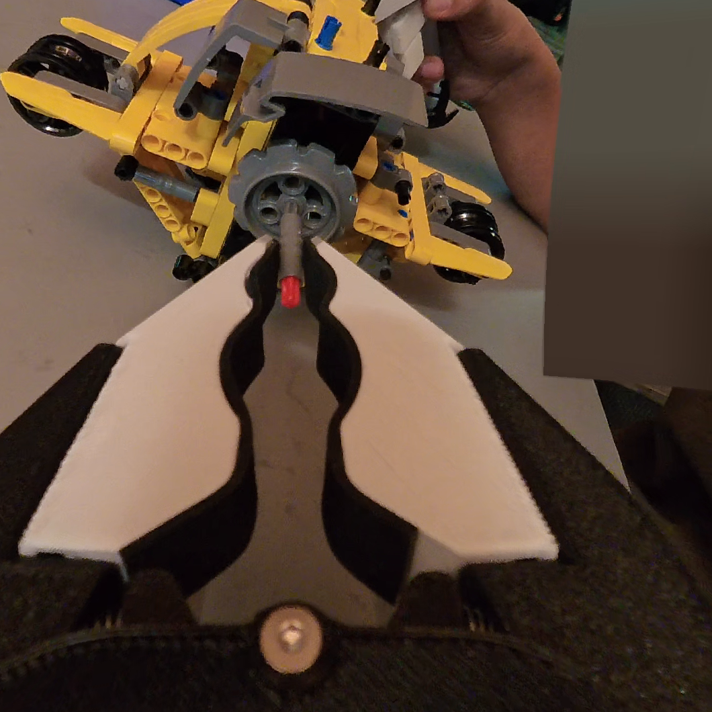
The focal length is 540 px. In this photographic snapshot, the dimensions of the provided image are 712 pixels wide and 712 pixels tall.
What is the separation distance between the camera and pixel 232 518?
72 millimetres

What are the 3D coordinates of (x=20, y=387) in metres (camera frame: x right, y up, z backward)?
(-0.114, -0.009, -0.173)

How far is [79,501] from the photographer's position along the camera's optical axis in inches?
2.69

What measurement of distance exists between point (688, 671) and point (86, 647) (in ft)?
0.192

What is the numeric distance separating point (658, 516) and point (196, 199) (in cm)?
26.1

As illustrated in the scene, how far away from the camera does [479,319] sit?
1.076ft

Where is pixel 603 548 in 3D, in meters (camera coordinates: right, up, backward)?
(0.028, -0.022, -0.071)

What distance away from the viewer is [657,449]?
31.0 cm

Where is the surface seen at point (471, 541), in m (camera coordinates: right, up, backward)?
(0.013, -0.021, -0.070)

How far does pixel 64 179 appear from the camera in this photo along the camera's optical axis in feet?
0.770

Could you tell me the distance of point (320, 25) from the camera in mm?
158

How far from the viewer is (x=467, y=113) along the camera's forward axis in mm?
549

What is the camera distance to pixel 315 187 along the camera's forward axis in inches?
6.02

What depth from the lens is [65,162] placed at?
0.242 m
